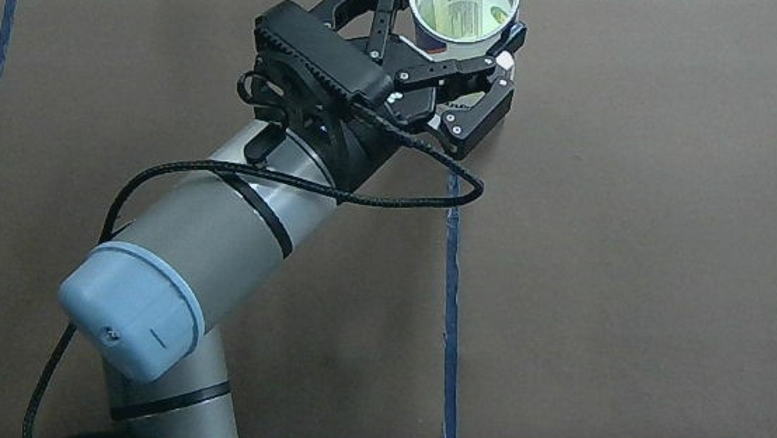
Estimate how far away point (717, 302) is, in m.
0.795
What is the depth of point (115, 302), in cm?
51.2
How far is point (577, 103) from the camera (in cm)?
85.6
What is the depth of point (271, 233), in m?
0.559
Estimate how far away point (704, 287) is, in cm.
80.1
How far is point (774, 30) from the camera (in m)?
0.886
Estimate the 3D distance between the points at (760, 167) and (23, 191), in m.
0.625
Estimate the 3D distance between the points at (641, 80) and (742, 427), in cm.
29.6
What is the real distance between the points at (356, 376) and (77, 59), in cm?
37.3
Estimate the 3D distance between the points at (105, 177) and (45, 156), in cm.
5.5
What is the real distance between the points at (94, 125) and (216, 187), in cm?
35.0
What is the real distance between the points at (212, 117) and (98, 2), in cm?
15.8
